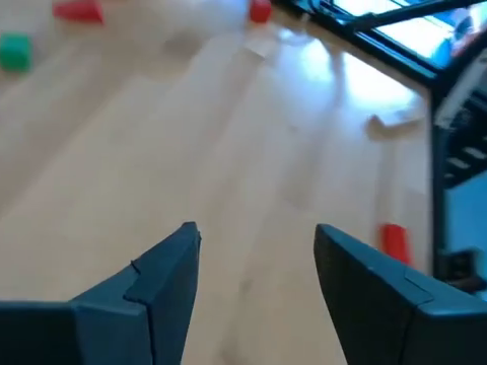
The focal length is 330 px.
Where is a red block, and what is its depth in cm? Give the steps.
Pixel: (392, 232)
Endpoints: (381, 247), (407, 243)
Apparent span = sqrt((407 - 381)**2 + (247 - 243)**2) = 26 px
True span ~ 3.5 cm
Depth = focal length * true span / apparent span = 330 * 3.5 / 26 = 44.4 cm
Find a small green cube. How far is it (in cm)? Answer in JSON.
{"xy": [13, 49], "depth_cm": 37.1}
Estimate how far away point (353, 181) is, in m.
0.48
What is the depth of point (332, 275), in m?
0.09
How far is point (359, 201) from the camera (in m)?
0.46
